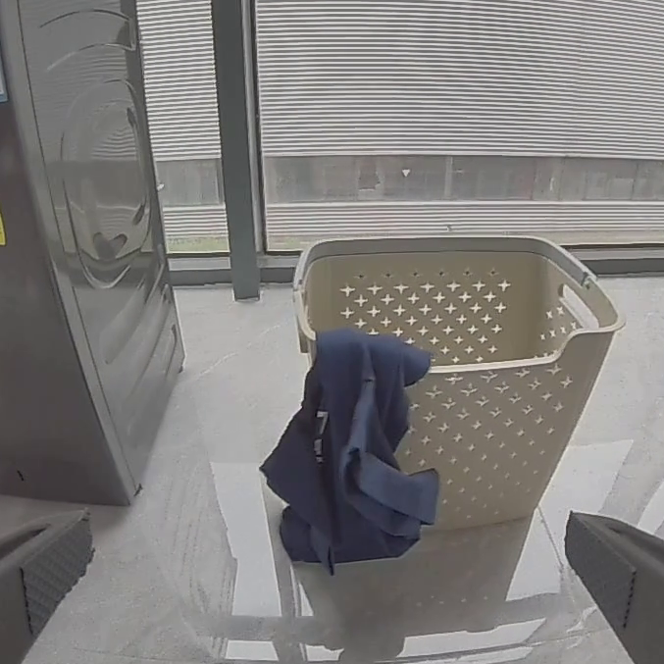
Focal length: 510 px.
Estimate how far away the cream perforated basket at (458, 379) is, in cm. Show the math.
True size ≈ 41.1 cm
Opposite edges: (456, 238), (462, 527)
Apparent size = √((462 - 456)² + (527 - 238)²) = 289 px
Distance from the camera = focal length × true size / apparent size = 510 × 41.1 / 289 = 72.5 cm
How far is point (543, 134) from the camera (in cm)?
123.9
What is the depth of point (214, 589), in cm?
59.0
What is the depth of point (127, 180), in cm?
70.9
